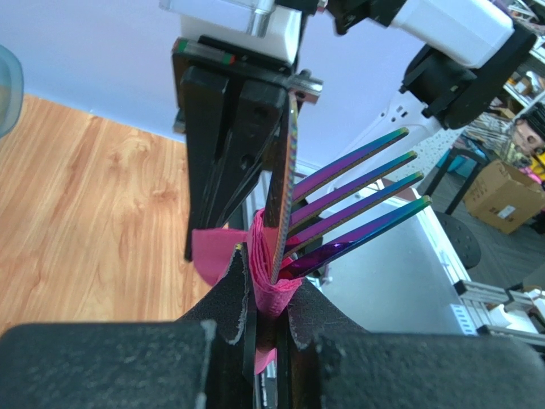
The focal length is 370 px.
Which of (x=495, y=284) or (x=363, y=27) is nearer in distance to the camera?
(x=363, y=27)

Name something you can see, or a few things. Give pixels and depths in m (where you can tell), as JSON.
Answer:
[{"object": "napkin", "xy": [273, 297], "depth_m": 0.091}, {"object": "fork", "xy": [353, 203]}]

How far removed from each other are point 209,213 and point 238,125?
0.198 feet

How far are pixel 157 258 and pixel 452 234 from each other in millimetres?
1219

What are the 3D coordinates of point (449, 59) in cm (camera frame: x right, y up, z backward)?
(20.4, 16.6, -42.3)

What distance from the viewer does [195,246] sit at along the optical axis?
23.2 centimetres

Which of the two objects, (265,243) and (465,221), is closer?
(265,243)

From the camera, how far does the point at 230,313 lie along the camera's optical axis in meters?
0.081

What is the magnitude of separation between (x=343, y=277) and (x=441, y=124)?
1.116 ft

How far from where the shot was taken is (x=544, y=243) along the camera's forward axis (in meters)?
3.565

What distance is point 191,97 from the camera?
18.6cm

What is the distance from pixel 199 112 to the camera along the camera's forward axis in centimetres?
19.2

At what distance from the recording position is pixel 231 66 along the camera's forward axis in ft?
0.597

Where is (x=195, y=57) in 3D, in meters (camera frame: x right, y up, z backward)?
(-0.038, 0.072, -0.180)

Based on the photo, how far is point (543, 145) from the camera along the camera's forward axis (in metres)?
3.580

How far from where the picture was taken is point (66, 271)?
1.503ft

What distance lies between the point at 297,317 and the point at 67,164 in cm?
59.3

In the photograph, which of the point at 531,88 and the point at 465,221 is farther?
the point at 531,88
